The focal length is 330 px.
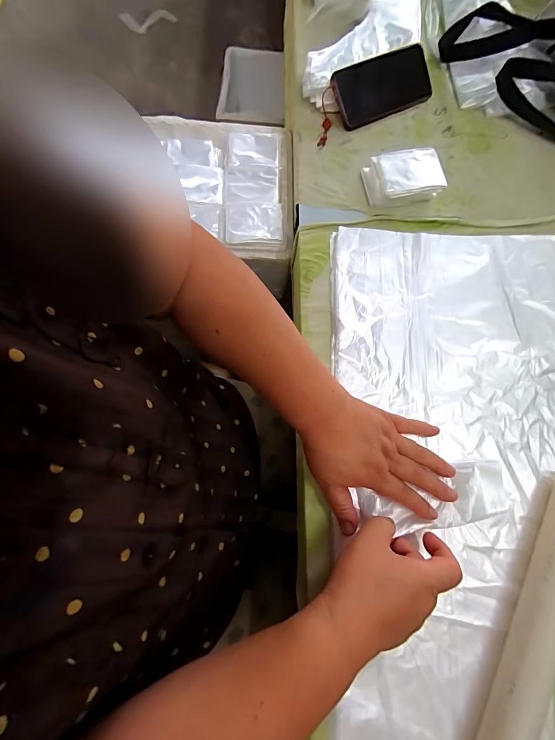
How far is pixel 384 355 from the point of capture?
415 mm

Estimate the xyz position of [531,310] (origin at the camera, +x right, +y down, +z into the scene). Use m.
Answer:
(0.330, -0.078, 0.436)

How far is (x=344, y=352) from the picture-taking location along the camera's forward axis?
1.362 feet

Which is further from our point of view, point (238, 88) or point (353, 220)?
point (238, 88)

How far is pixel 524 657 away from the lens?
305mm

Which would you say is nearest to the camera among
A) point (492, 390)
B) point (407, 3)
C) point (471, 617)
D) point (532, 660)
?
point (532, 660)

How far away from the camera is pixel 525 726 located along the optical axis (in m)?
0.282

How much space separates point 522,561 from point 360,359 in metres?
0.273

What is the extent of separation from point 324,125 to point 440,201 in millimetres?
217

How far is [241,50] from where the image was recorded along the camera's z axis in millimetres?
1172

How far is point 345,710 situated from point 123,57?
2.223 metres

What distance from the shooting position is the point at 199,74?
141.9 centimetres

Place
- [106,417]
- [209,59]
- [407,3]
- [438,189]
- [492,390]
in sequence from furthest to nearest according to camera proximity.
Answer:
[209,59] → [407,3] → [438,189] → [492,390] → [106,417]

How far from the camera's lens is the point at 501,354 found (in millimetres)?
417

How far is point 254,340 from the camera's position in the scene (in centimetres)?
31.9

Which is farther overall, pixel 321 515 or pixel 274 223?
pixel 274 223

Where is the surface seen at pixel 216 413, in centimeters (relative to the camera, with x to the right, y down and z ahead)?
(-8.0, 5.7, 44.0)

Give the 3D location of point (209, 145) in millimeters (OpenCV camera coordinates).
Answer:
(-116, -382, 571)

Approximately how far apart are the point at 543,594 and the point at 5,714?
41.8cm

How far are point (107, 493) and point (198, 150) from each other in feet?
1.890

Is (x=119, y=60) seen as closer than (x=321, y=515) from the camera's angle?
No

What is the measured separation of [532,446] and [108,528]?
0.443 metres

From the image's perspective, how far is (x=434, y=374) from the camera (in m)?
0.409
